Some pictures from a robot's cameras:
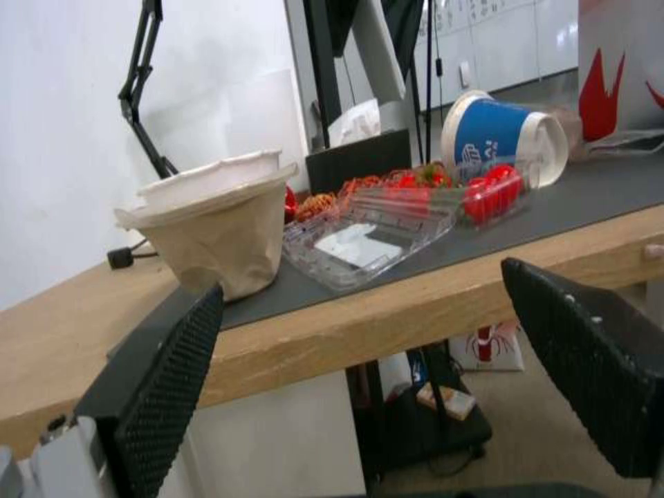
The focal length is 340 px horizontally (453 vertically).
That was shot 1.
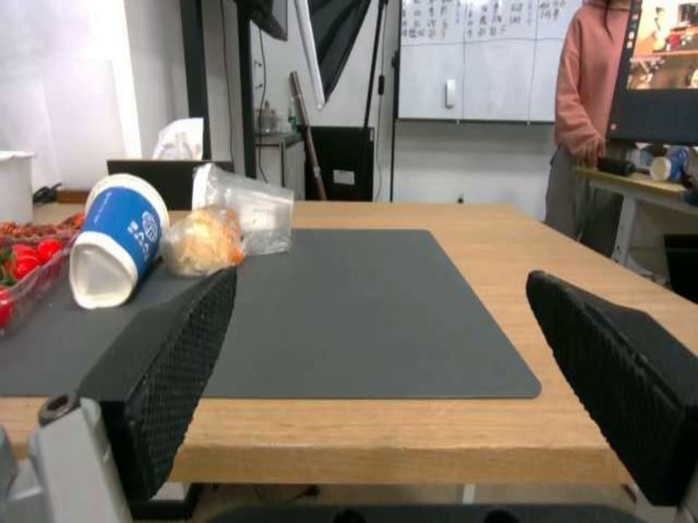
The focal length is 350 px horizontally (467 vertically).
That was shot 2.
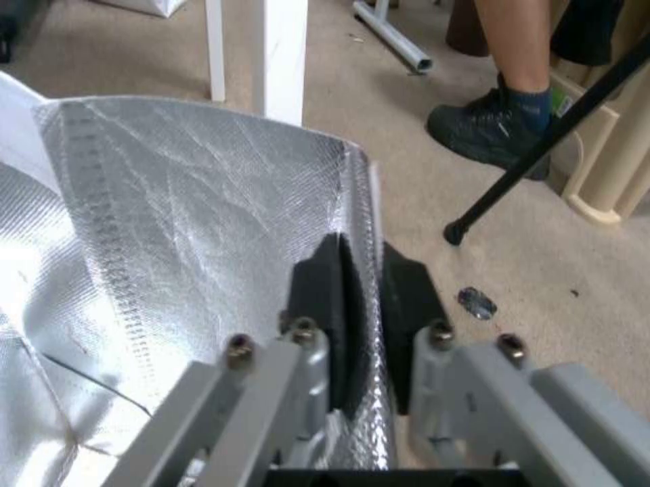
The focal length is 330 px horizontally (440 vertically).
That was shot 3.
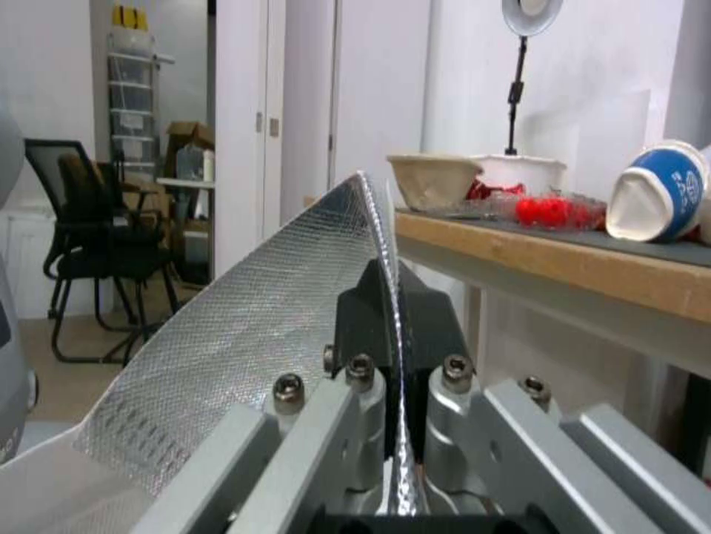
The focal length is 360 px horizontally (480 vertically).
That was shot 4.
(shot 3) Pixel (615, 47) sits 77.2 cm from the camera.
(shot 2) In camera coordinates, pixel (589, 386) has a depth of 9.4 cm.
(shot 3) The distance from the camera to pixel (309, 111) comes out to 75.6 cm.
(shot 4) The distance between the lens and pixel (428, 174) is 56.6 cm.
